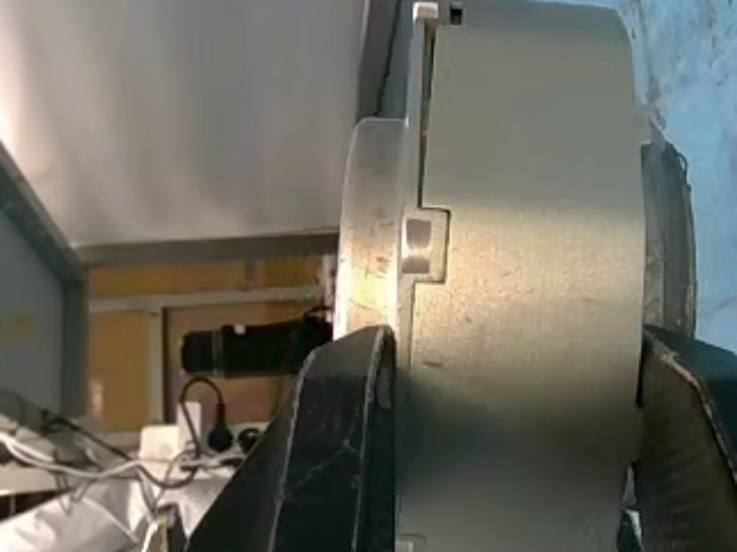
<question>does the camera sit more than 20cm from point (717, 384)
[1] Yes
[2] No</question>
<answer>[2] No</answer>
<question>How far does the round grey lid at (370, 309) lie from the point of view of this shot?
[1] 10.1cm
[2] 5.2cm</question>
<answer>[1] 10.1cm</answer>
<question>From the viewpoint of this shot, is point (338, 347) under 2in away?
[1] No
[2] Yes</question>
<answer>[1] No</answer>
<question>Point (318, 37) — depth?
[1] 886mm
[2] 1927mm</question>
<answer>[1] 886mm</answer>
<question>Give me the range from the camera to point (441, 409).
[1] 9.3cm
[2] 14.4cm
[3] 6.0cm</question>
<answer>[1] 9.3cm</answer>
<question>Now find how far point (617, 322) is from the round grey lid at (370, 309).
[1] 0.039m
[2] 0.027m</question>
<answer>[2] 0.027m</answer>
